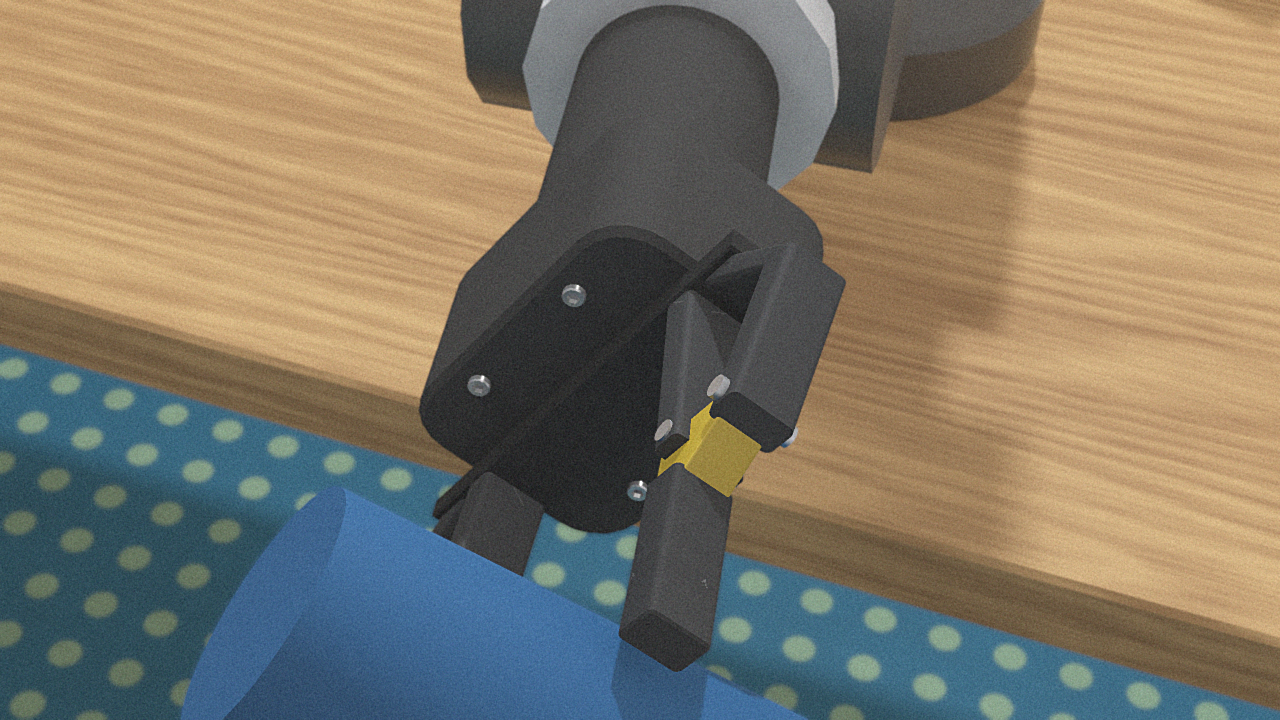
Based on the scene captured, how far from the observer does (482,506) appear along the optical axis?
0.428 meters

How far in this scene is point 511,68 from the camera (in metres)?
0.546

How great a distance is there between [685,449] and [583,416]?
0.219ft

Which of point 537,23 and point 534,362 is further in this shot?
point 537,23

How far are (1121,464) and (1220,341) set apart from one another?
0.071 meters

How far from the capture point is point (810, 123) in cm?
51.3

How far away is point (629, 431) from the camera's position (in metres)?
0.420

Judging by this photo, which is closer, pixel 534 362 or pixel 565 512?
pixel 534 362

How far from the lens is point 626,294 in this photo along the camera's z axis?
1.325 feet

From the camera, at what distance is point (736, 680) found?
67.49 inches

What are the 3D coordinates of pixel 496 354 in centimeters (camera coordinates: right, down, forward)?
(-3.0, -0.1, 41.9)

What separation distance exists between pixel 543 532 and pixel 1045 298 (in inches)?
47.68

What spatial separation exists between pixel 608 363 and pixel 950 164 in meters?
0.326

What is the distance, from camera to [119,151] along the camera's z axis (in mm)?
689

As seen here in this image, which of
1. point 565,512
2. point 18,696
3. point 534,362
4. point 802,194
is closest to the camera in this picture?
point 534,362

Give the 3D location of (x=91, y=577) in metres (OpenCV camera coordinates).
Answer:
(-0.483, 0.192, 1.766)

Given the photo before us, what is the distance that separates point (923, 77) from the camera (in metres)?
0.705

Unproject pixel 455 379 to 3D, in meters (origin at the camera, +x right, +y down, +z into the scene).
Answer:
(-0.039, 0.004, 0.426)

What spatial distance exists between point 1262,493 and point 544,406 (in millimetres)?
266

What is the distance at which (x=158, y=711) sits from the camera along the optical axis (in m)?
1.662

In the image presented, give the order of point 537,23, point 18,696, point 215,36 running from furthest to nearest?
point 18,696, point 215,36, point 537,23

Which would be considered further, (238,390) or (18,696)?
(18,696)

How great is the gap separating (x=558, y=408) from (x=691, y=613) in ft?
0.318
